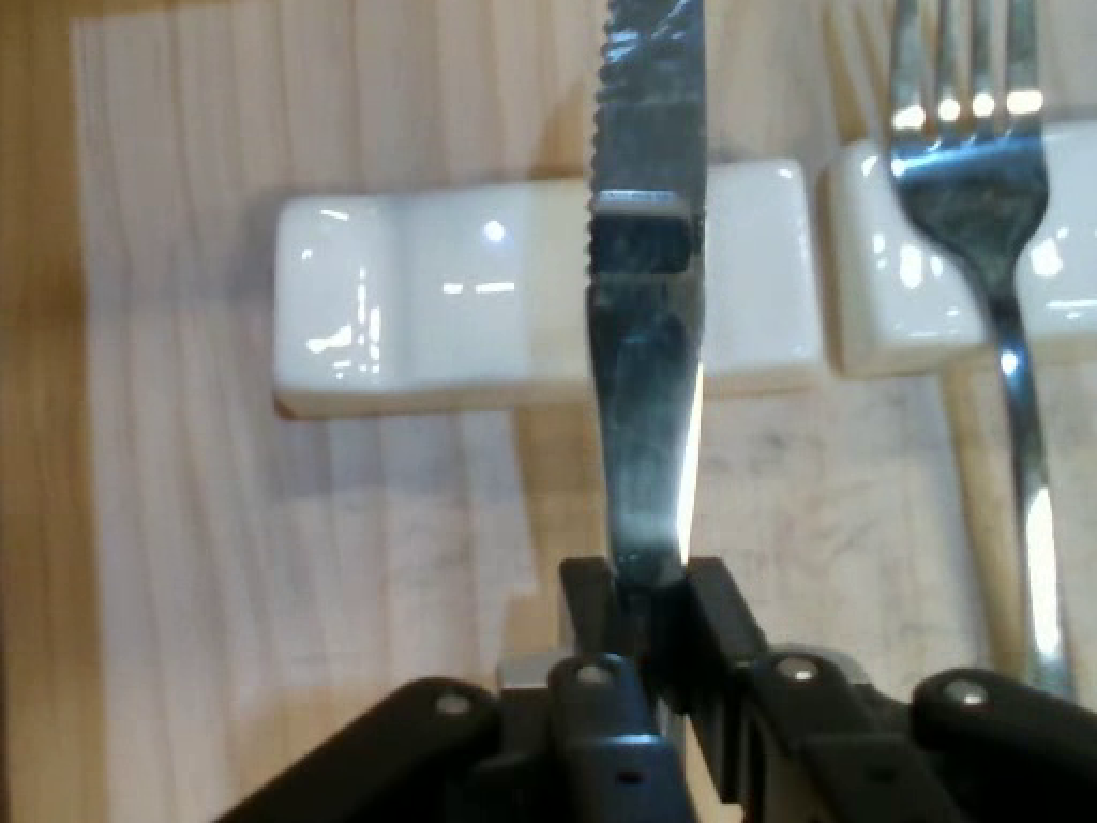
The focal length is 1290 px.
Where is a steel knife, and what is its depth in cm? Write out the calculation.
Pixel: (650, 324)
Opposite edges: (590, 246), (704, 247)
Span in the image = √((704 − 590)² + (247 − 246)²) = 114 px
True span ≈ 1.4 cm
Distance = focal length × true span / span in the image = 1290 × 1.4 / 114 = 15.8 cm
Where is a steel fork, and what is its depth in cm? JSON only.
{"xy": [980, 176], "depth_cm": 23.6}
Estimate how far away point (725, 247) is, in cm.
24.1
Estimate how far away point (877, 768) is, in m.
0.111
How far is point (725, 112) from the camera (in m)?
0.266
